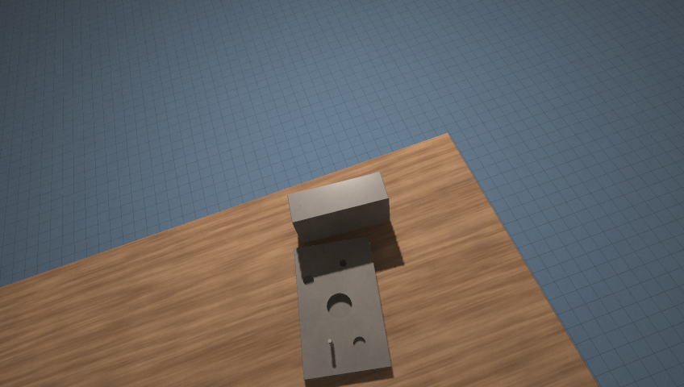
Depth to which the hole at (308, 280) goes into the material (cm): 0.4
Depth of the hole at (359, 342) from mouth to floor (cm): 0.4
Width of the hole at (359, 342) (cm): 1.4
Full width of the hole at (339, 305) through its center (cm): 3.1
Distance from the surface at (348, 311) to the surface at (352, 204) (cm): 13.3
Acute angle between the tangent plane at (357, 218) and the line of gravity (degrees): 0
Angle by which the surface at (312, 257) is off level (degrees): 0
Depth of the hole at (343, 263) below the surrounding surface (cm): 0.7
